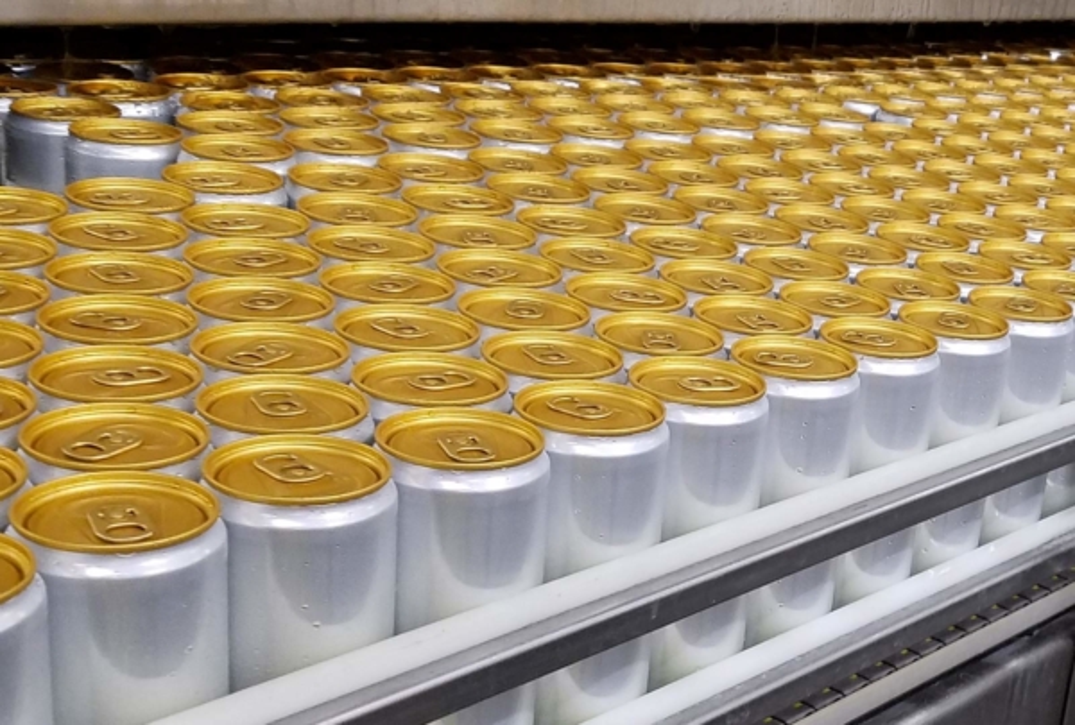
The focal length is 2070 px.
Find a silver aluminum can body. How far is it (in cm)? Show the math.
Position in the image: (307, 582)
Edge pixels: (232, 688), (395, 487)
Apparent span = sqrt((395 - 232)**2 + (688 - 487)**2) = 259 px
Physical span ~ 7.3 cm
Depth = focal length * physical span / apparent span = 2070 * 7.3 / 259 = 58.3 cm
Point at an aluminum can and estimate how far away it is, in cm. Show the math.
Position in the image: (706, 487)
Edge pixels: (696, 670), (710, 362)
Apparent span = sqrt((710 - 696)**2 + (670 - 362)**2) = 308 px
Physical span ~ 10.2 cm
Depth = focal length * physical span / apparent span = 2070 * 10.2 / 308 = 68.6 cm
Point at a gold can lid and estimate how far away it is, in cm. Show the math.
Position in the image: (115, 512)
Edge pixels: (11, 516), (217, 509)
Apparent span = sqrt((217 - 11)**2 + (516 - 509)**2) = 206 px
Physical span ~ 5.7 cm
Depth = focal length * physical span / apparent span = 2070 * 5.7 / 206 = 57.3 cm
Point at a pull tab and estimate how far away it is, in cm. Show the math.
Position in the image: (103, 446)
Edge pixels: (63, 453), (140, 437)
Apparent span = sqrt((140 - 63)**2 + (453 - 437)**2) = 79 px
Physical span ~ 2.3 cm
Depth = focal length * physical span / apparent span = 2070 * 2.3 / 79 = 60.3 cm
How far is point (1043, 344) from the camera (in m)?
0.811
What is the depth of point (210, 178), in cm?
86.7
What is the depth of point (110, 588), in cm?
54.5
